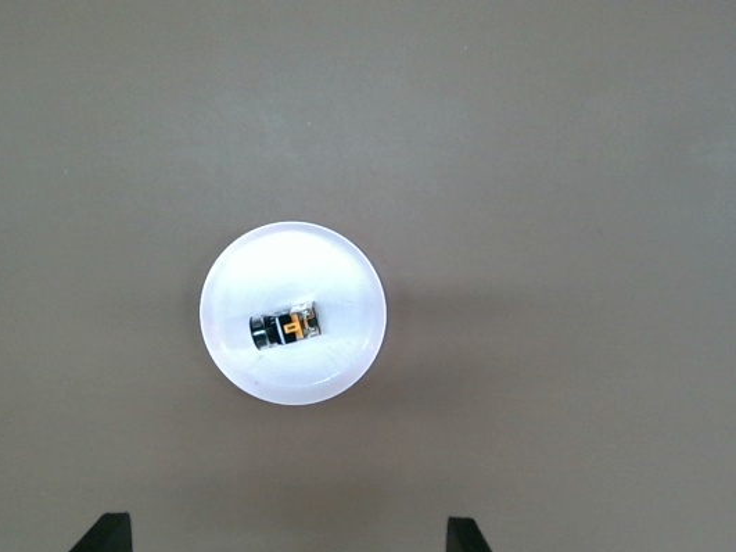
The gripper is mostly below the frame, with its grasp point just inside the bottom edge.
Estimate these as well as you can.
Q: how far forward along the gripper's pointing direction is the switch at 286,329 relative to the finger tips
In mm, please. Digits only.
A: 358
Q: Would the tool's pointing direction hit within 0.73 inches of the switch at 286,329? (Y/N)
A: N
